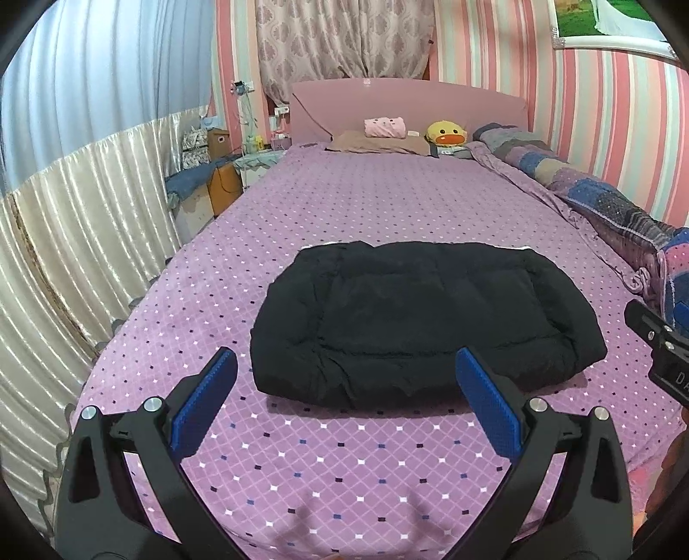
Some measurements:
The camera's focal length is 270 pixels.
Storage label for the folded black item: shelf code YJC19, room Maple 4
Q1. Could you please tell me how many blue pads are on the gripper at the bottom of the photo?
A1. Two blue pads

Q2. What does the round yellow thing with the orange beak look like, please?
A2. A duck plush or cushion

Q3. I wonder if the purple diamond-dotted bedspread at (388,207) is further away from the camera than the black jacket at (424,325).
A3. Yes.

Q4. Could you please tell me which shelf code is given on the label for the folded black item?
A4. The shelf code is YJC19.

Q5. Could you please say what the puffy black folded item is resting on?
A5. On the bed

